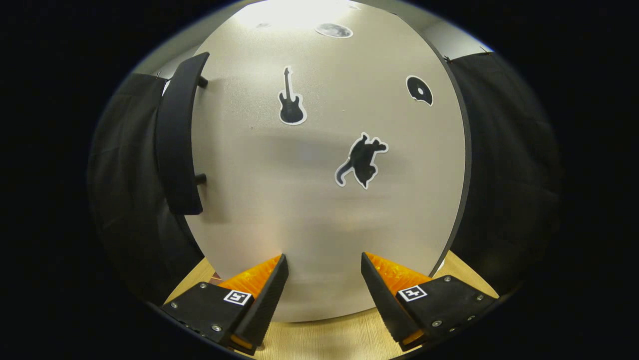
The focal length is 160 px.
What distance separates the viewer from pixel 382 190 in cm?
13.9
